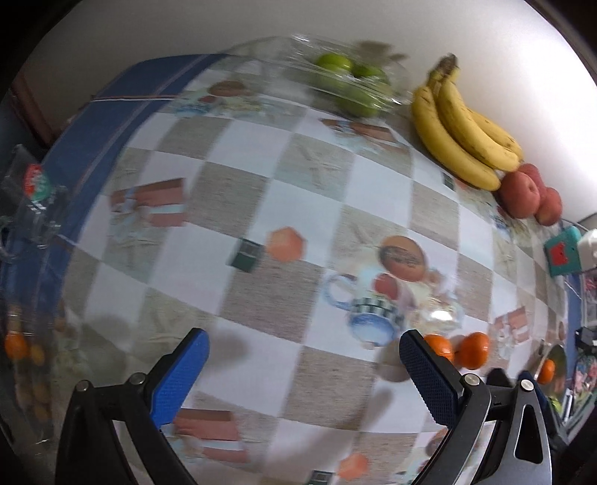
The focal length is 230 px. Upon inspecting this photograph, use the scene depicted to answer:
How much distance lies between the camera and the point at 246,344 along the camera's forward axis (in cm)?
15.6

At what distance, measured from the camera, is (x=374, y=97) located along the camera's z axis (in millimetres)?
197

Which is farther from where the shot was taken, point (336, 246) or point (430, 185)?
point (430, 185)

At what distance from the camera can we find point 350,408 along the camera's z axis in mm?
152

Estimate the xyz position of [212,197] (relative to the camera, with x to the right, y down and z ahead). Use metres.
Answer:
(-0.077, -0.056, 0.181)

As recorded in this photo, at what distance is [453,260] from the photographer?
0.646 ft

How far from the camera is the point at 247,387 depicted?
148 mm

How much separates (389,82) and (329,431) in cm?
38.6

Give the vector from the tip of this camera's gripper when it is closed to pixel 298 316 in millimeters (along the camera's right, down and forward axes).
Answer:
(-3, 5, 36)

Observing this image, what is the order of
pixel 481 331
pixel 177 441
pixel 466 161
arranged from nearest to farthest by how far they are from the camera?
1. pixel 177 441
2. pixel 481 331
3. pixel 466 161

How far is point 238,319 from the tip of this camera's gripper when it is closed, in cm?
5.6

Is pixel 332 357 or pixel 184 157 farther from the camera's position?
pixel 184 157

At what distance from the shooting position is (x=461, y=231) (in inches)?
8.15

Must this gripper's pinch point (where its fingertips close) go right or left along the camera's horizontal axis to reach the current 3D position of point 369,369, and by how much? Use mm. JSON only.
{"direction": "right", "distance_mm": 53}

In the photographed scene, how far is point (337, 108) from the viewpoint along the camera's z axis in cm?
23.3

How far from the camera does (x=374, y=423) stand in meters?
0.15

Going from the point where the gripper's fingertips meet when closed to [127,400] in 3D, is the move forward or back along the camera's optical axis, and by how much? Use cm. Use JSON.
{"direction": "back", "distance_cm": 8.1}

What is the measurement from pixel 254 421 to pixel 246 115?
29.1 cm

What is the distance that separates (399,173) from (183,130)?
23.6 cm

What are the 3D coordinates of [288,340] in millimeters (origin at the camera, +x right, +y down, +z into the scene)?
(-10, 57, 161)

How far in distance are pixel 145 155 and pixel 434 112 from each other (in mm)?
329

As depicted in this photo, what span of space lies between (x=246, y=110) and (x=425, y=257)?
244 millimetres

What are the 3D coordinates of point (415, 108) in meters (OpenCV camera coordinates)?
(0.133, -0.182, 0.202)

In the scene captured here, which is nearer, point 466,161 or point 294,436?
point 294,436

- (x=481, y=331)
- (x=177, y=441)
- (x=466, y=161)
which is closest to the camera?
(x=177, y=441)

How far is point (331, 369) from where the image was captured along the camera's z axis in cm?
15.9

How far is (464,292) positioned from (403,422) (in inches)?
5.49
